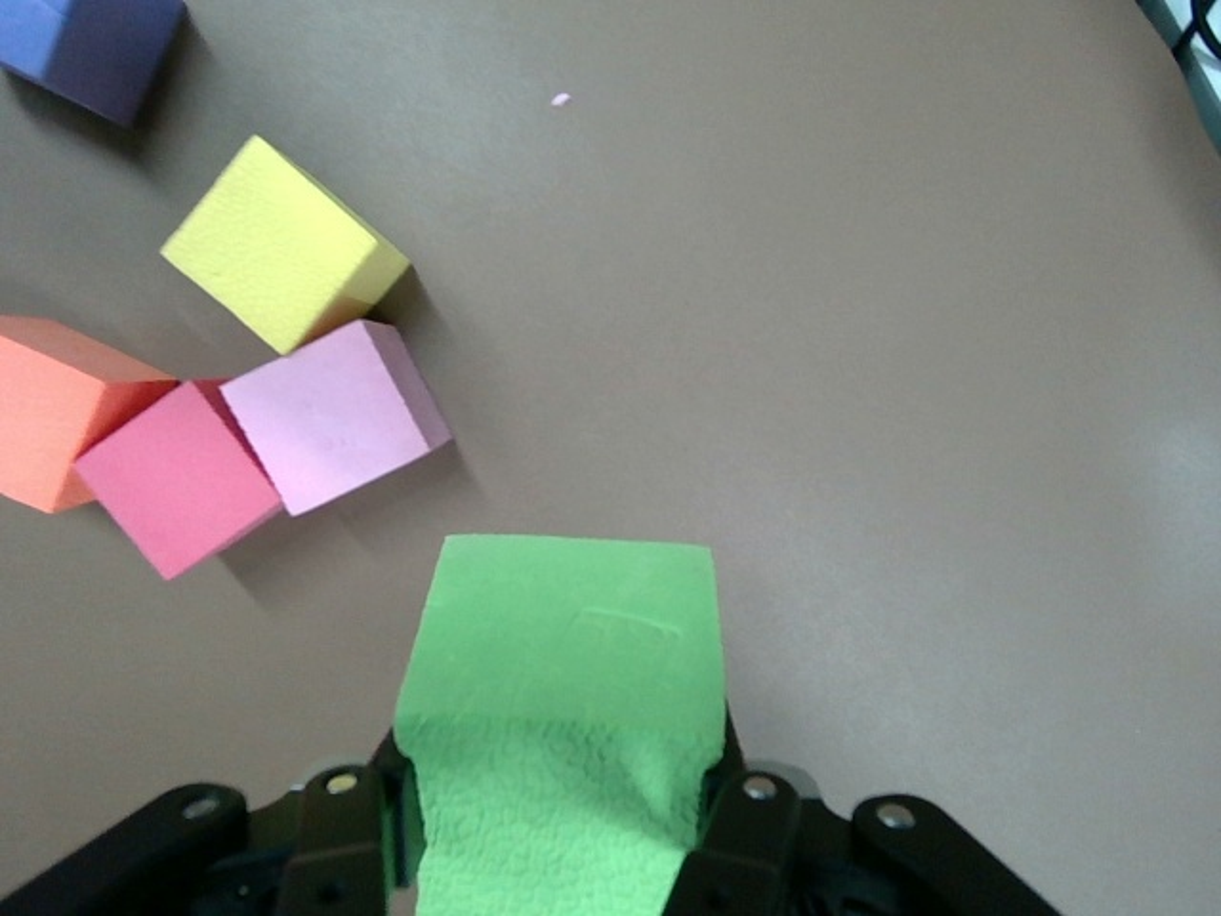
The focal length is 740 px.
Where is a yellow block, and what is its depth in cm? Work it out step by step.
Position in the image: (283, 245)
Edge pixels: (235, 316), (334, 197)
Apparent span = √((334 - 235)² + (316 - 197)²) = 155 px
True span ≈ 6.0 cm
Distance = focal length · true span / apparent span = 740 · 6.0 / 155 = 28.6 cm
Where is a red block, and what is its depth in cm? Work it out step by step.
Position in the image: (180, 478)
Edge pixels: (138, 415), (225, 547)
Apparent span = √((225 - 138)² + (547 - 415)²) = 158 px
True span ≈ 6.2 cm
Distance = focal length · true span / apparent span = 740 · 6.2 / 158 = 29.0 cm
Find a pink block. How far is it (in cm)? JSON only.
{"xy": [338, 415], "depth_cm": 29.7}
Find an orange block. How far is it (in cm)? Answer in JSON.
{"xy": [50, 411], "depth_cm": 29.0}
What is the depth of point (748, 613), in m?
0.382
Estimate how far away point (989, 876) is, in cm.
9.4
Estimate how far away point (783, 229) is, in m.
0.359
